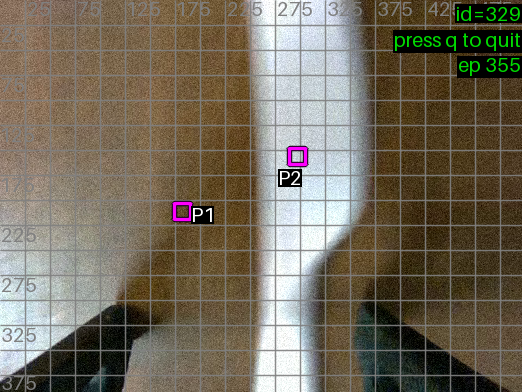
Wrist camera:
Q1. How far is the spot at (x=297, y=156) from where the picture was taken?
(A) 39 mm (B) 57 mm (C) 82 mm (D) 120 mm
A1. (C)

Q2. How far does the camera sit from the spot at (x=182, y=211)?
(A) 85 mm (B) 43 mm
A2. (A)

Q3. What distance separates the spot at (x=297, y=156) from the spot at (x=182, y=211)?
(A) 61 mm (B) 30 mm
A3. (B)

